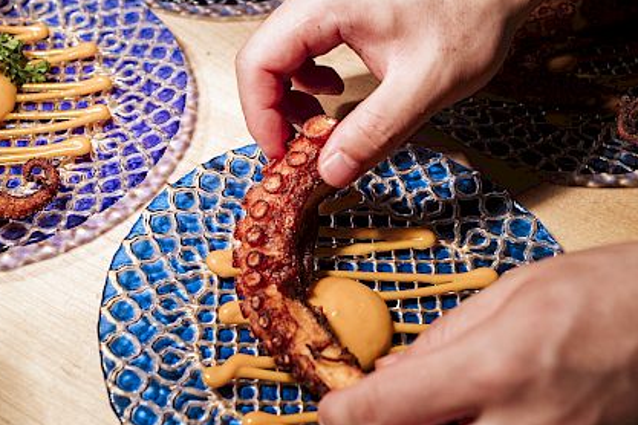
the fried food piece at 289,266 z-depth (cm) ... 72.8
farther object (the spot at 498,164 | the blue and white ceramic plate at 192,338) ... spot at 498,164
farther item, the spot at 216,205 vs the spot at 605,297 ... spot at 216,205
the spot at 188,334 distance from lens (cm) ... 72.0
